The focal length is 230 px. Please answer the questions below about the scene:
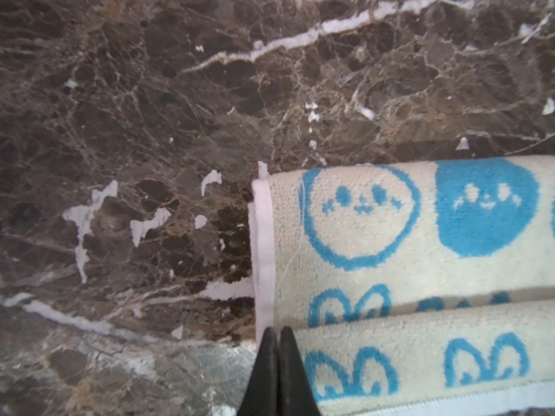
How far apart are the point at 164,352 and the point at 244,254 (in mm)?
58

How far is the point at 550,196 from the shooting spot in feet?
0.349

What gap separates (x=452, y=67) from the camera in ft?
0.385

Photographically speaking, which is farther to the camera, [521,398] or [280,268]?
[521,398]

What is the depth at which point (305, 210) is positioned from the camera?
0.319ft

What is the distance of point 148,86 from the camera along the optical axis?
0.104 meters

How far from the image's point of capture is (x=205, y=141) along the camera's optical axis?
10.8 cm

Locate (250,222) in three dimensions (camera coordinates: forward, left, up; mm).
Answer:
(109, 13, -6)

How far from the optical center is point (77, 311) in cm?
10.7

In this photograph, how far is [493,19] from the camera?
118mm

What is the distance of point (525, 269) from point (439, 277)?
0.042m

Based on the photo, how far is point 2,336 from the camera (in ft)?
0.344

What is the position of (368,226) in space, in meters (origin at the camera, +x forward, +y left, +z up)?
(0.099, -0.039, -0.008)

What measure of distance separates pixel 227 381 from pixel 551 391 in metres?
0.166

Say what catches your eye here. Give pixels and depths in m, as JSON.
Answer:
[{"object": "towel", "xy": [420, 252], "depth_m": 0.103}]

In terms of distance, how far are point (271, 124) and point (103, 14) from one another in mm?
84
